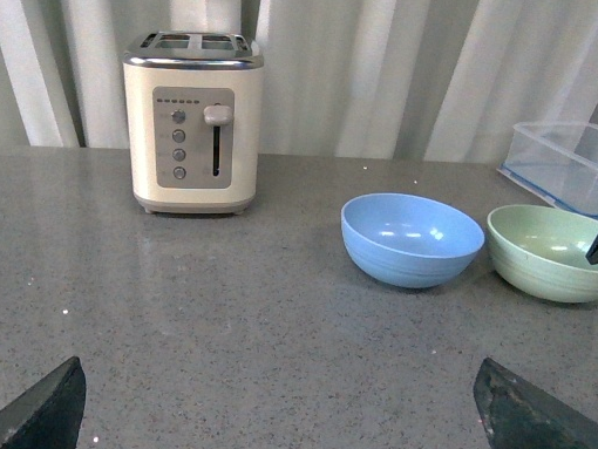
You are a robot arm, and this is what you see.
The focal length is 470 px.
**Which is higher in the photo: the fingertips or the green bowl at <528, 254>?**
The green bowl at <528, 254>

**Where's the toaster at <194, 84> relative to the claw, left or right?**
Left

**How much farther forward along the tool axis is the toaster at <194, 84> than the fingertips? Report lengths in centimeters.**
Around 43.7 cm

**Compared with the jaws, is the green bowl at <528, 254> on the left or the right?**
Right

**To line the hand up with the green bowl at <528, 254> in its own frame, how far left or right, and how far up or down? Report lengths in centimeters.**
Right by 26.0 cm, down by 12.4 cm

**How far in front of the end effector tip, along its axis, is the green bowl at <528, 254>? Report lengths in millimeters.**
Around 296 mm

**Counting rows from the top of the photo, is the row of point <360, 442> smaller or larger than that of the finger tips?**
Larger

